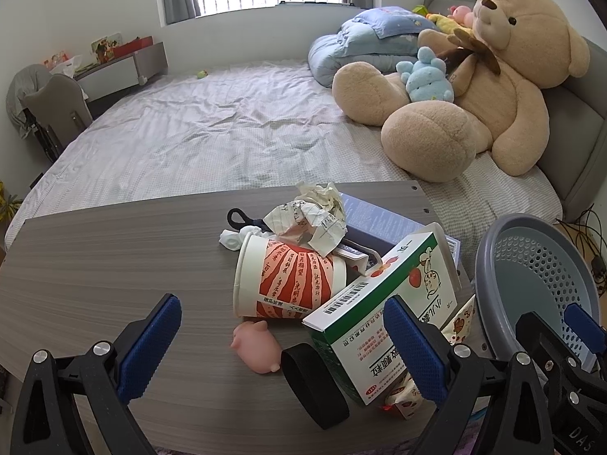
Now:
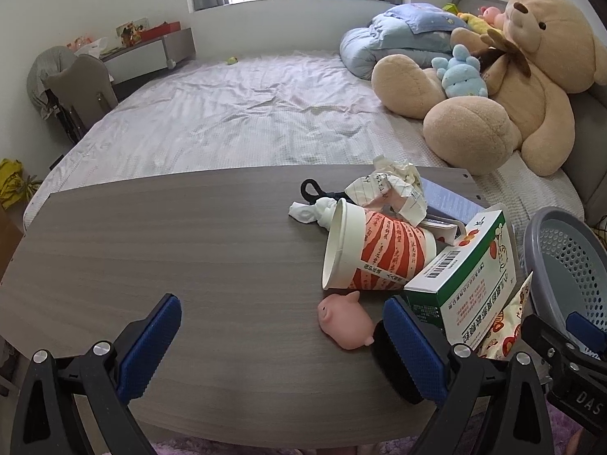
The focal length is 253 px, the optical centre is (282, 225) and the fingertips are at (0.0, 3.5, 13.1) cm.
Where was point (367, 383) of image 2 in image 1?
[282, 404]
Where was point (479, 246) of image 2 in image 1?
[392, 277]
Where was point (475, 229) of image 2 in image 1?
[395, 256]
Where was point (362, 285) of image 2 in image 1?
[268, 315]
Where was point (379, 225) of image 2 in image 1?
[279, 259]
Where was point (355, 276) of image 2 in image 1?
[257, 308]
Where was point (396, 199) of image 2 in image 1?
[310, 228]
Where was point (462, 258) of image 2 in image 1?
[366, 292]
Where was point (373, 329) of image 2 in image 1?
[279, 356]
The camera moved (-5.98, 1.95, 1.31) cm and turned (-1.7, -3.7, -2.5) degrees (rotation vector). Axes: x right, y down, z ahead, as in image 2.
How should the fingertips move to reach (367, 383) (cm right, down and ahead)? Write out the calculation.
Same point in image 1: (282, 404)
Lens distortion: too large to triangulate
Depth by eye ≈ 15.5 cm
Right of the camera ≈ 6.4 cm
Down from the camera ≈ 11.8 cm
From the fingertips = (right, down, depth) − fingertips = (6.4, 11.8, 15.5) − (0.0, 3.5, 13.1) = (6.4, 8.3, 2.4) cm
Would the fingertips close on that exact spot? no
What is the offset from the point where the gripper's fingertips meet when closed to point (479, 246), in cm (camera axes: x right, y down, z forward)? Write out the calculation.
Same point in image 1: (392, 277)
Lens distortion: too large to triangulate
Depth by eye ≈ 14.2 cm
Right of the camera ≈ 14.3 cm
Down from the camera ≈ 1.5 cm
From the fingertips = (right, down, depth) − fingertips = (14.3, 1.5, 14.2) − (0.0, 3.5, 13.1) = (14.3, -2.0, 1.1) cm
Would the fingertips close on that exact spot? no
